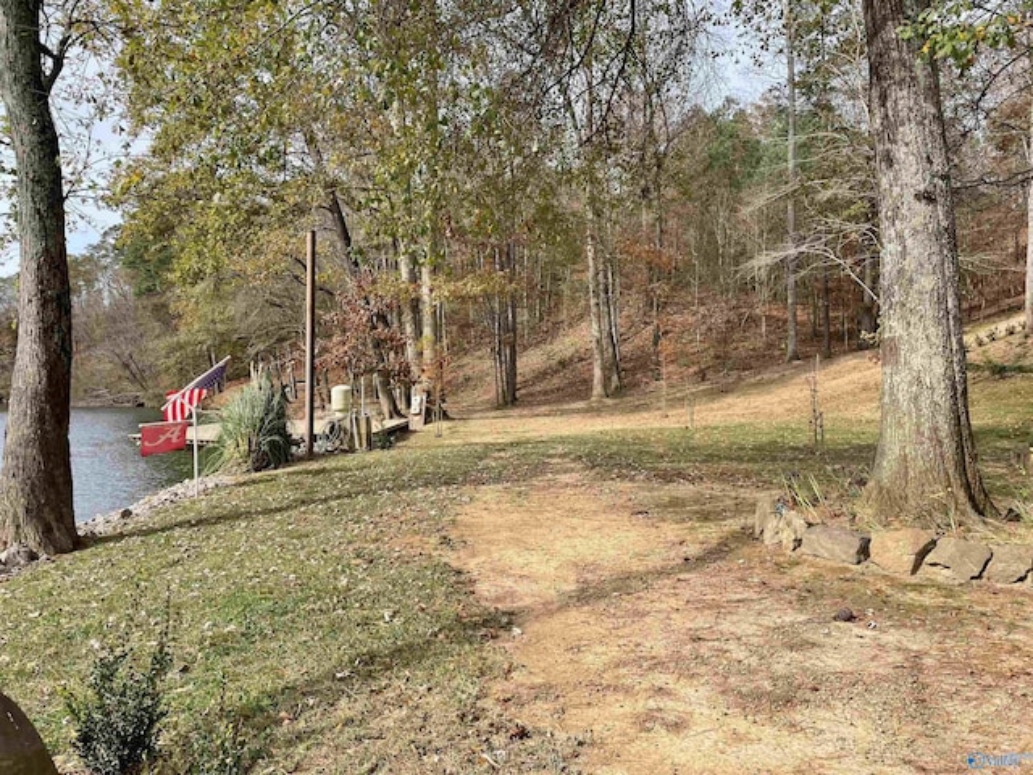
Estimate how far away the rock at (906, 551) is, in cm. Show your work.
Opposite edges: (869, 545), (934, 545)
Real size ≈ 39.5 cm
Size in the image = 934 − 869 = 65 px
Focal length ≈ 710 px
Depth = focal length × real size / size in the image = 710 × 39.5 / 65 = 431.5 cm
